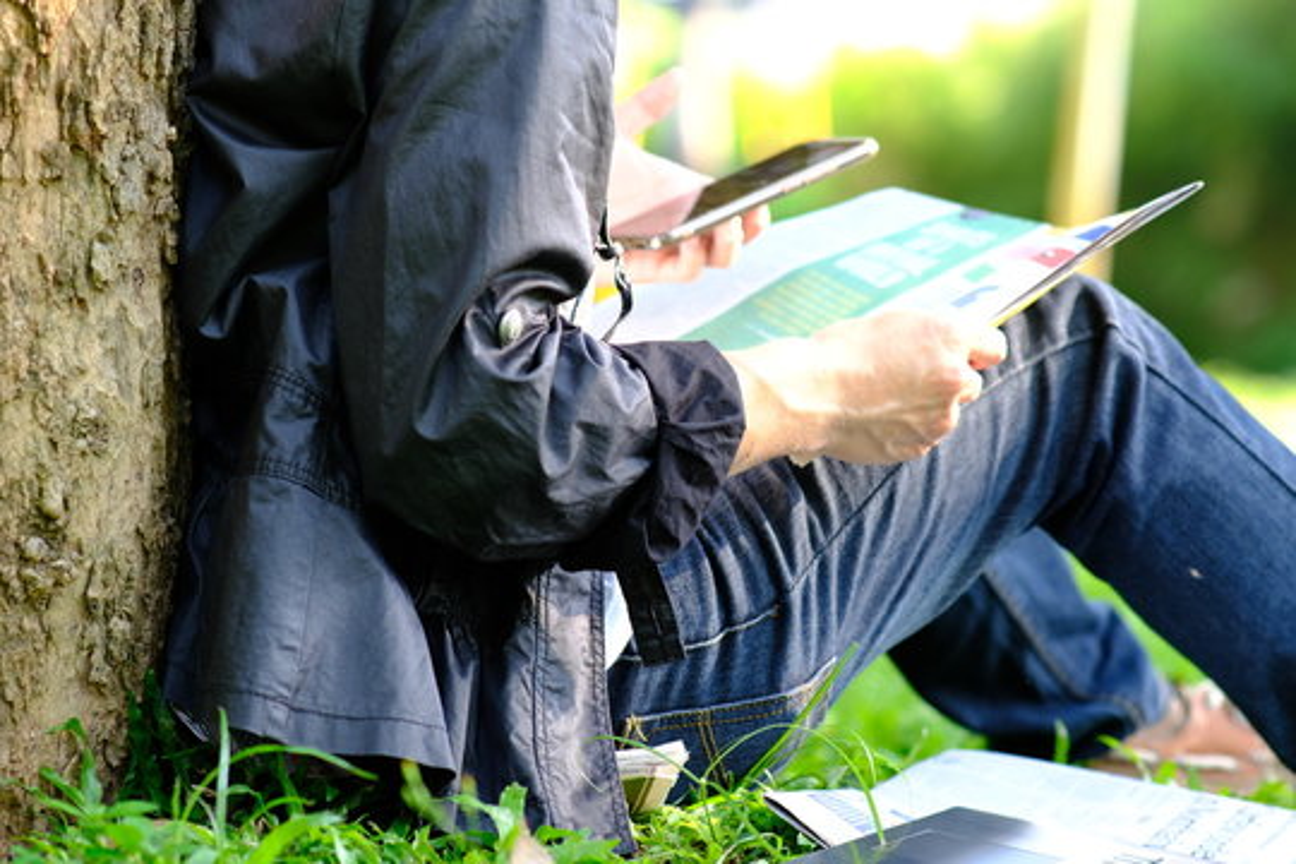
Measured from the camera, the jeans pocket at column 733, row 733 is one hundred fifty-three centimetres away.
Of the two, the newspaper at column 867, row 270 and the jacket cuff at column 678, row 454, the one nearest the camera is the jacket cuff.
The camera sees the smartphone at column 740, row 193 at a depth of one hundred sixty-one centimetres.
